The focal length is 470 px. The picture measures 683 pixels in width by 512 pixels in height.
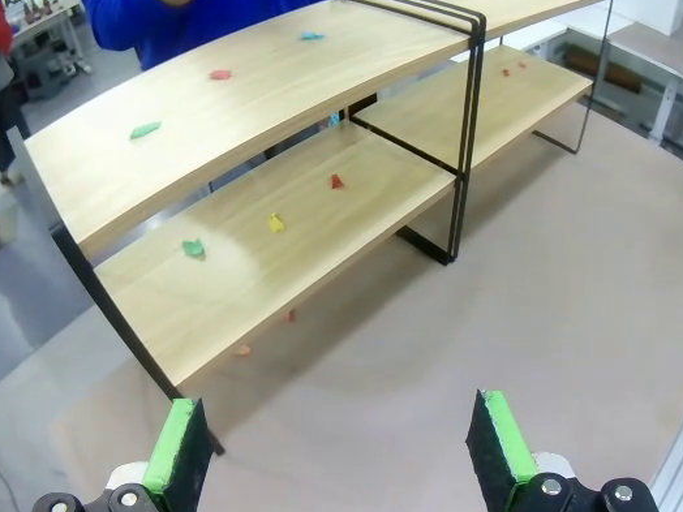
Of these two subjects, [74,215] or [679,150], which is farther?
[679,150]

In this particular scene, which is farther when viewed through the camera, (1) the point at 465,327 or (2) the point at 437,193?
(1) the point at 465,327

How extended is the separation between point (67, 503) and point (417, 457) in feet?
1.527

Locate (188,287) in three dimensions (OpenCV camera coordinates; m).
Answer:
(-0.156, 0.031, 0.465)

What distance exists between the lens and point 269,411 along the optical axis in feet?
1.764

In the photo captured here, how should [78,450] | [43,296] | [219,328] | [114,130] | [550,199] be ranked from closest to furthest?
[114,130] < [219,328] < [78,450] < [550,199] < [43,296]

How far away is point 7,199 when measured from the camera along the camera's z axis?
2.477 m

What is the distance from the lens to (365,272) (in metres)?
0.670

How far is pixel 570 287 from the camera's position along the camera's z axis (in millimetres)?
628

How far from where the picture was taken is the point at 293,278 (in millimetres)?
464

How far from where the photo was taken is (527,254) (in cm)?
67.4

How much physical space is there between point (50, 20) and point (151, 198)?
4075 mm

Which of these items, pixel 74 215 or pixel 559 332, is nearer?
pixel 74 215

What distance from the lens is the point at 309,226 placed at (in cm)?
51.4

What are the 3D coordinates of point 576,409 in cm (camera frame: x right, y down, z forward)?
(28.6, 18.3, 50.4)

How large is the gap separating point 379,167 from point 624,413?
437 millimetres

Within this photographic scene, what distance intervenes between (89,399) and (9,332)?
1.738 metres

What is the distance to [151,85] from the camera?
0.390 meters

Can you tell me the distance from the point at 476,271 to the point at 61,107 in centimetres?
364.2

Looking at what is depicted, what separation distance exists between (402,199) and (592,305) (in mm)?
323

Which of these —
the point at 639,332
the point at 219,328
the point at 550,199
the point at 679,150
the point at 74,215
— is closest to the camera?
the point at 74,215

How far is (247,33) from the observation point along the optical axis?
456 mm

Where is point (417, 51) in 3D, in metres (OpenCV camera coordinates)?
(0.068, -0.184, 0.396)
